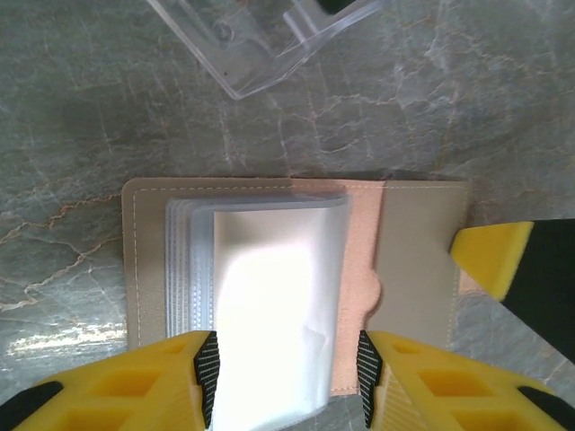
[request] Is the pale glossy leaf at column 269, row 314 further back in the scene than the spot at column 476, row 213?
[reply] No
